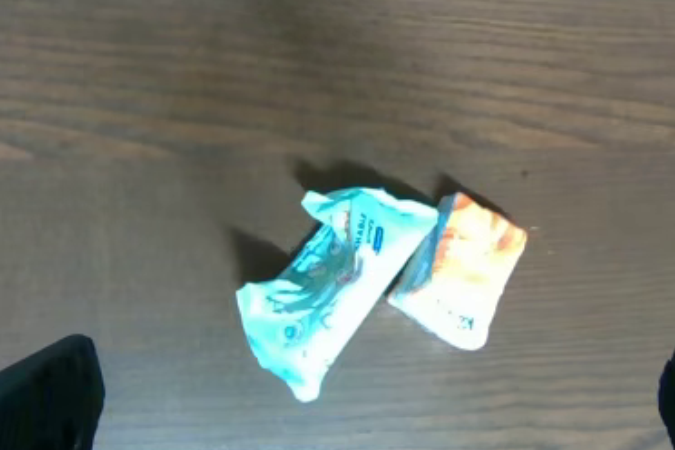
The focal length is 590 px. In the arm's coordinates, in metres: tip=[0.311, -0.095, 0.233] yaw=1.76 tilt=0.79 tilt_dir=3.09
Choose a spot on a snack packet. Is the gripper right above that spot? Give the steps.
Snack packet: at (303, 309)
Where the gripper would land: (277, 352)
Gap right in the picture ≈ 0.012 m
Gap up in the picture ≈ 0.021 m
Picture right, in the arm's axes = (cos(yaw), sin(yaw)) = (cos(1.76), sin(1.76)) = (-0.188, 0.982)
Picture up, in the arm's axes = (-sin(yaw), cos(yaw)) = (-0.982, -0.188)
Move = gap right × picture right + gap up × picture up = 0.012 × (-0.188, 0.982) + 0.021 × (-0.982, -0.188) = (-0.023, 0.008) m
New position = tip + move = (0.311, -0.095) + (-0.023, 0.008) = (0.288, -0.087) m
Distance to move = √((-0.023)² + 0.008²) = 0.024 m
Lined up (within 0.02 m)? 0.024 ≥ 0.02, so no
